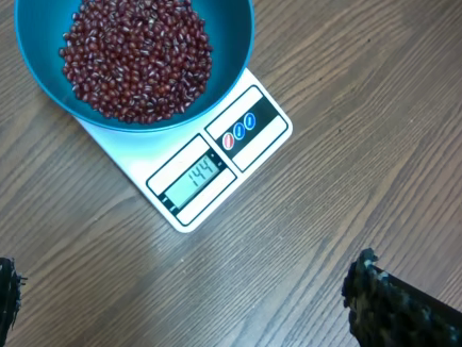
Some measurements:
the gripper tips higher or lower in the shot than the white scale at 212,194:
Lower.
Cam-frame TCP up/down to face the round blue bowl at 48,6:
Up.
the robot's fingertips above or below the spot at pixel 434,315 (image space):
Above.
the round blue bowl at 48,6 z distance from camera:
10.4 inches.
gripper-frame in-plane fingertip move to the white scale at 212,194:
Right by 0.9 inches, down by 3.9 inches.
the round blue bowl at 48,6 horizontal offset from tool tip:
Left by 4.2 inches.
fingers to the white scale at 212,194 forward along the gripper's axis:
7.8 inches.
